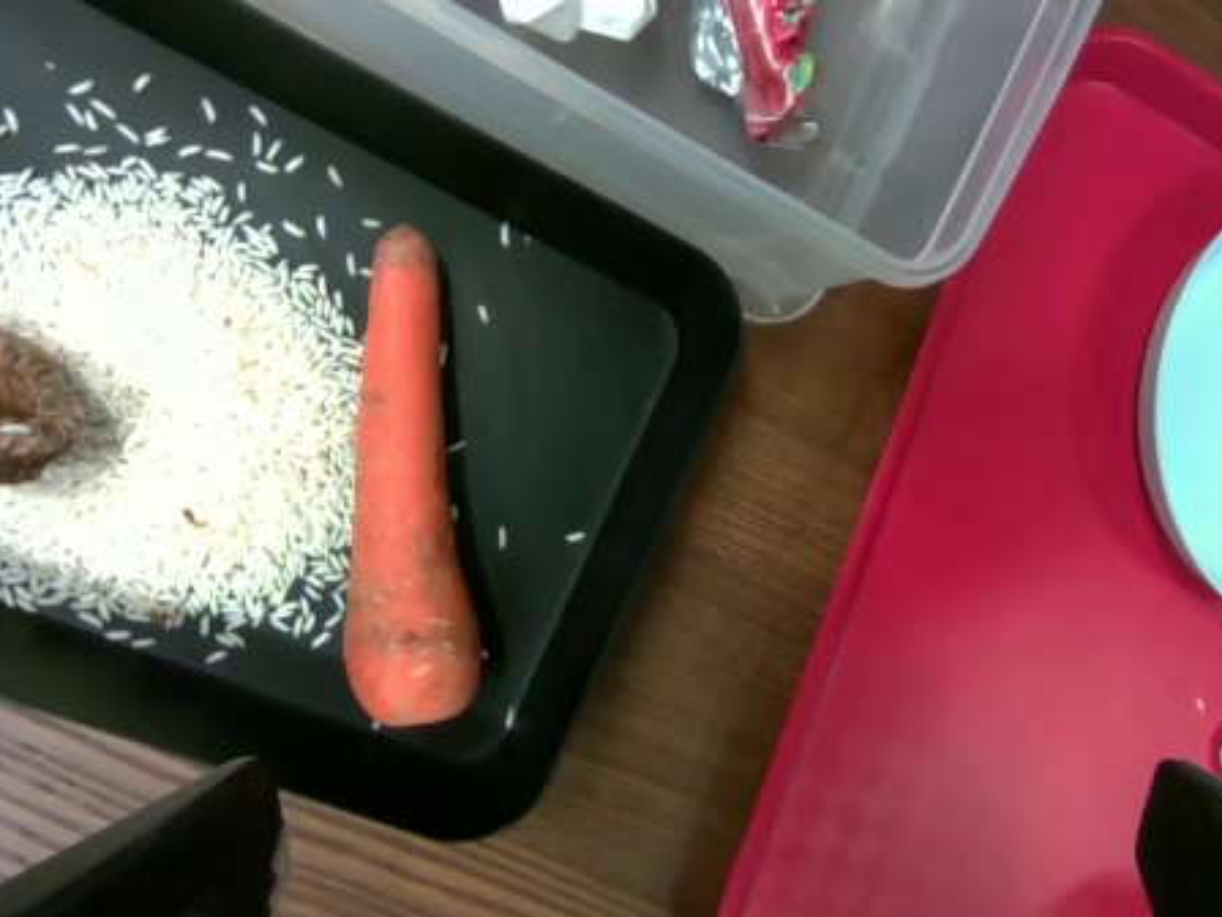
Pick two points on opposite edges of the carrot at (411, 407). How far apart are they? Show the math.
Physical size ≈ 14.5 cm
Opposite edges: (411, 230), (411, 724)
Apparent size = 724 - 230 = 494 px
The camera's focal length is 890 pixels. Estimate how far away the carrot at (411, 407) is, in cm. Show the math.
Depth = focal length · physical size / apparent size = 890 · 14.5 / 494 = 26.1 cm
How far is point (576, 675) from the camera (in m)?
0.278
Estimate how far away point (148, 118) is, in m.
0.254
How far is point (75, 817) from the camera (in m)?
0.259
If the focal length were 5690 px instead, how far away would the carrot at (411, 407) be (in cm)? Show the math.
Depth = focal length · physical size / apparent size = 5690 · 14.5 / 494 = 167.0 cm
